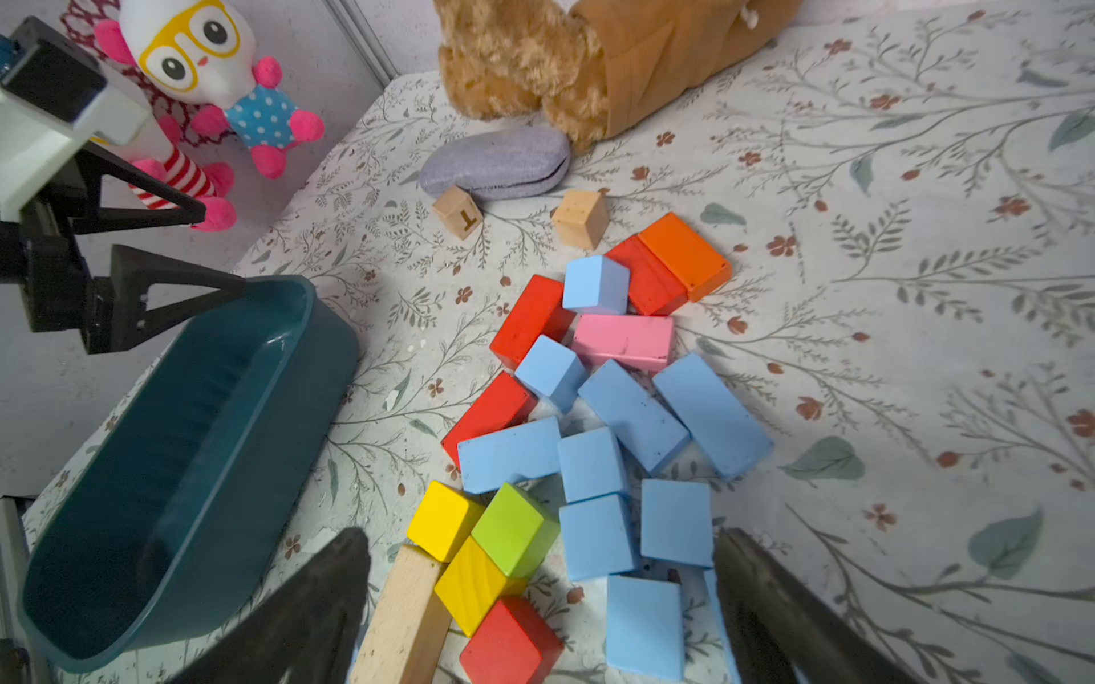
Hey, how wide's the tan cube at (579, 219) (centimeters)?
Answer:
4 centimeters
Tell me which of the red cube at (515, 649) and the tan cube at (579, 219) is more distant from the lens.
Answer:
the tan cube
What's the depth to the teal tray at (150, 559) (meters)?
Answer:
0.31 meters
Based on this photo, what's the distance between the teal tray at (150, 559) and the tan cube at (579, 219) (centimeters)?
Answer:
43 centimeters
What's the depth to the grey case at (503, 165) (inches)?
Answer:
13 inches
